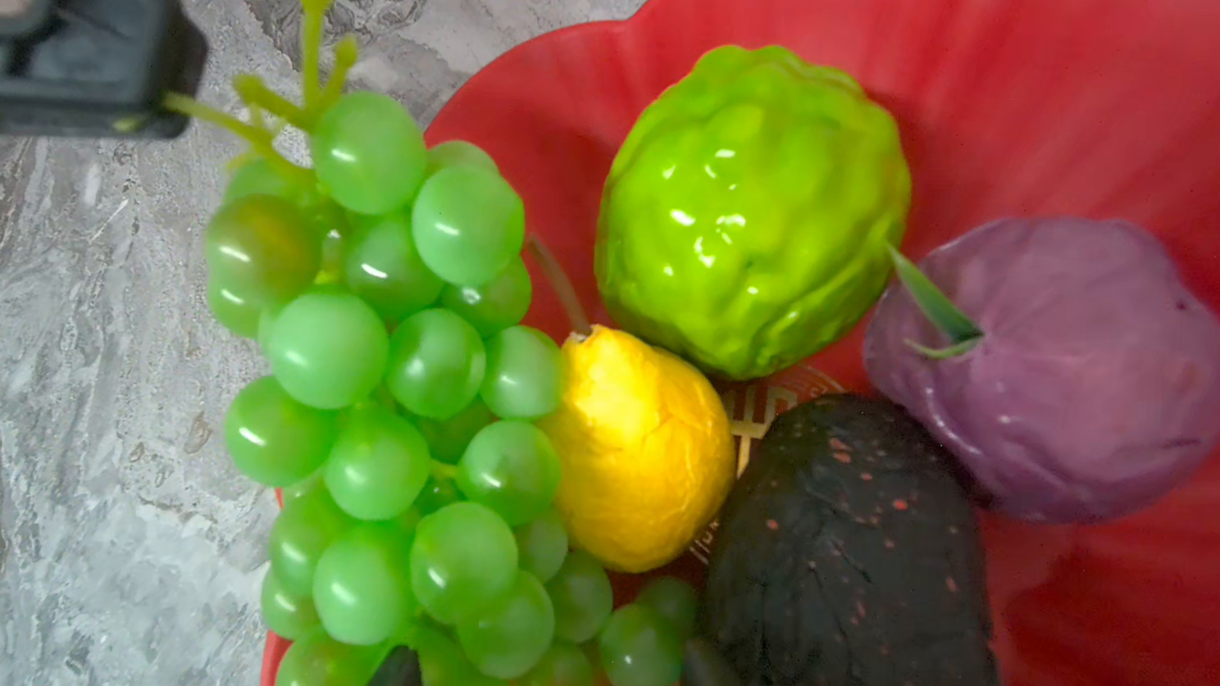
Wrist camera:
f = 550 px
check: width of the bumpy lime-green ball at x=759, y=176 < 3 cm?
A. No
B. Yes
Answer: A
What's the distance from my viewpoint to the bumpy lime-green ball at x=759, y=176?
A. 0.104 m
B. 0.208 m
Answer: A
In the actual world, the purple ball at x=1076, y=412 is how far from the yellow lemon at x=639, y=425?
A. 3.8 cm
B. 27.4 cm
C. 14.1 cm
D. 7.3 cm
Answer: D
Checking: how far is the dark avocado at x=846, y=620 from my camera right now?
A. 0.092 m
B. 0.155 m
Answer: A
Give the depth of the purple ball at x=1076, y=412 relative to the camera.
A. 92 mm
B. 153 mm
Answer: A
